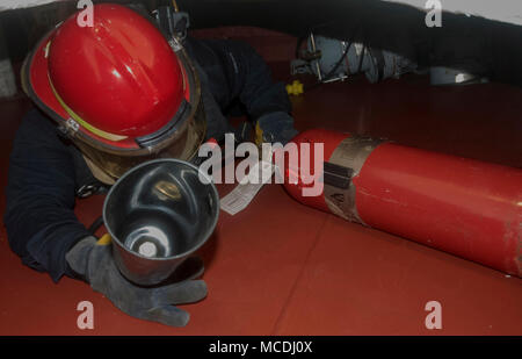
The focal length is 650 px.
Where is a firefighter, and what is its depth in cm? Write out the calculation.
Pixel: (121, 131)
Edge pixels: (42, 271), (186, 38)
Span in pixels = √((186 - 42)² + (271 - 38)²) = 274 px
Physical span ≈ 45.8 cm
Depth = focal length · physical span / span in pixels = 650 · 45.8 / 274 = 108.6 cm
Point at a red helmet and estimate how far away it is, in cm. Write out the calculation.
Pixel: (116, 85)
Edge pixels: (37, 45), (202, 134)
Span in pixels = √((202 - 37)² + (134 - 45)²) = 187 px
Physical span ≈ 30.0 cm
Depth = focal length · physical span / span in pixels = 650 · 30.0 / 187 = 104.3 cm
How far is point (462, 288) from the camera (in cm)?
109.7
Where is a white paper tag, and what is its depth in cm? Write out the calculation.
Pixel: (246, 191)
Edge pixels: (224, 210), (273, 165)
Span in pixels = √((273 - 224)² + (210 - 165)²) = 67 px
Physical span ≈ 14.0 cm
Depth = focal length · physical span / span in pixels = 650 · 14.0 / 67 = 135.8 cm
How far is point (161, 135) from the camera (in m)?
1.081
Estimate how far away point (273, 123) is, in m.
1.449
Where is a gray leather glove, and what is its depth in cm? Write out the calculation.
Pixel: (135, 294)
Edge pixels: (65, 258), (196, 301)
Span in pixels = √((196 - 65)² + (301 - 258)²) = 138 px
Physical span ≈ 22.5 cm
Depth = focal length · physical span / span in pixels = 650 · 22.5 / 138 = 106.0 cm
